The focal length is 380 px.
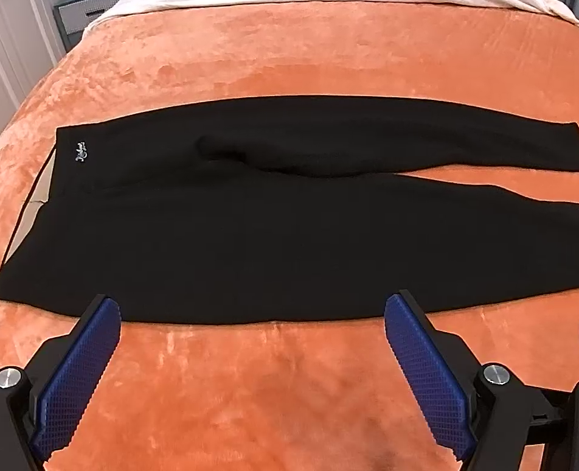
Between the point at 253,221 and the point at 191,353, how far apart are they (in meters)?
0.165

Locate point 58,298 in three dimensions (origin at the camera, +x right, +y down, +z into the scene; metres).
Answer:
(-0.257, 0.077, 0.360)

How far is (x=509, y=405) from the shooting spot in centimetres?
7.0

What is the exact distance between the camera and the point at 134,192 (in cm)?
46.0

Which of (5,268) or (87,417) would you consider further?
(5,268)

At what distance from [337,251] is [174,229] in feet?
0.616

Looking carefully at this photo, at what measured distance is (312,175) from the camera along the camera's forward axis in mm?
467

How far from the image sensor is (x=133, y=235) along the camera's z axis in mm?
418

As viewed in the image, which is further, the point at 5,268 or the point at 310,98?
the point at 310,98

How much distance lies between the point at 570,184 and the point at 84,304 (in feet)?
2.222

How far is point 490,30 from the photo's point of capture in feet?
2.721

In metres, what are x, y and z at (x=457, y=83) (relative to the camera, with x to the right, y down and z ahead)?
(0.330, -0.283, 0.629)

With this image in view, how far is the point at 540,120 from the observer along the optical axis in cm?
54.9

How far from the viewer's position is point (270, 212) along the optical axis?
43.3cm

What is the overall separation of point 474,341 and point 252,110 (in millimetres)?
451

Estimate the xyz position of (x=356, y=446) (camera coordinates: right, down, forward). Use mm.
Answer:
(59, 178, 278)

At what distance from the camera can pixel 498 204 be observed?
43.1 cm

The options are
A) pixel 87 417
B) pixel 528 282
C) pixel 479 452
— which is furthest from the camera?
pixel 528 282

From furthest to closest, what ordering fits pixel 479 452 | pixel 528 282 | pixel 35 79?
1. pixel 35 79
2. pixel 528 282
3. pixel 479 452

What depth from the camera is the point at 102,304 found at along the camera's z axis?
0.343 feet

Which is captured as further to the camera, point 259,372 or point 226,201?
point 226,201

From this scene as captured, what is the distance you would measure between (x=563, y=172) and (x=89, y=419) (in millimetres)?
694

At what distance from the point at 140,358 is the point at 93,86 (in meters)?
0.614
